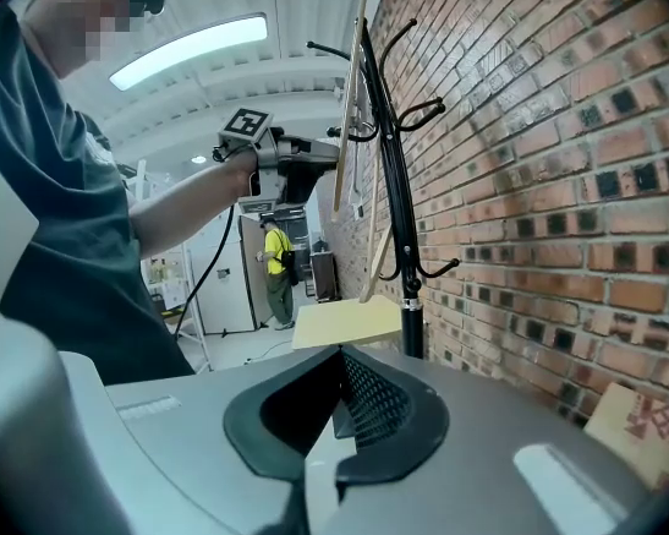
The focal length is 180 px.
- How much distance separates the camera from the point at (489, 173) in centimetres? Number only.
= 35.8
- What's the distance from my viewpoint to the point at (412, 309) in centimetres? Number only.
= 38.0
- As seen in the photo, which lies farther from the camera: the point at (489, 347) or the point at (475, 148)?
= point at (489, 347)
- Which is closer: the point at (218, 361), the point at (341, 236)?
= point at (218, 361)
